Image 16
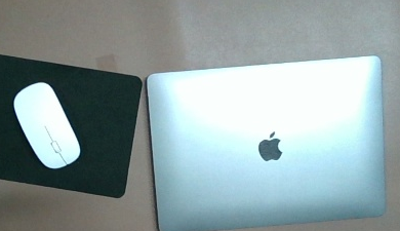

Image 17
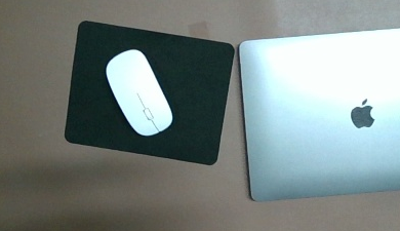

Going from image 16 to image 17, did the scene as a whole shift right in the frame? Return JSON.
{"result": "yes"}

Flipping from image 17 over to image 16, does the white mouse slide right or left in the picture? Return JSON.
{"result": "left"}

